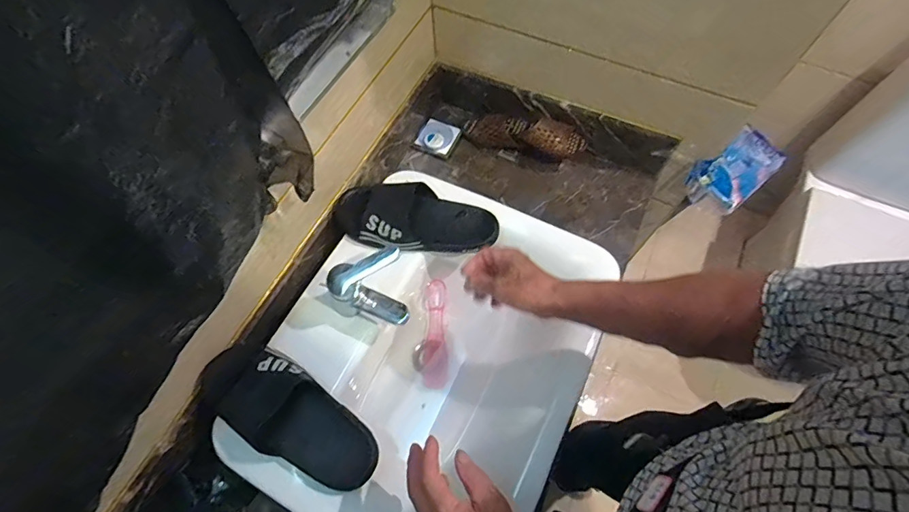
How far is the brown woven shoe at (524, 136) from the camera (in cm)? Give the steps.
Edges: (465, 124), (586, 145)
Actual size across the line of sight ≈ 26.1 cm
Apparent size = √((586 − 465)² + (145 − 124)²) = 123 px
Focal length ≈ 430 px
Distance from the camera = focal length × actual size / apparent size = 430 × 26.1 / 123 = 91.2 cm
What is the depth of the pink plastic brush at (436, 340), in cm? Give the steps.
Edges: (435, 279), (435, 388)
Actual size across the line of sight ≈ 19.3 cm
Apparent size = 388 − 279 = 109 px
Distance from the camera = focal length × actual size / apparent size = 430 × 19.3 / 109 = 76.1 cm
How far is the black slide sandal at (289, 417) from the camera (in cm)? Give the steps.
Edges: (217, 355), (363, 484)
Actual size across the line of sight ≈ 26.7 cm
Apparent size = √((363 − 217)² + (484 − 355)²) = 195 px
Distance from the camera = focal length × actual size / apparent size = 430 × 26.7 / 195 = 58.9 cm
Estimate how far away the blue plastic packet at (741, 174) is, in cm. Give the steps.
Edges: (690, 203), (767, 137)
Actual size across the line of sight ≈ 20.8 cm
Apparent size = √((767 − 690)² + (203 − 137)²) = 101 px
Distance from the camera = focal length × actual size / apparent size = 430 × 20.8 / 101 = 88.6 cm
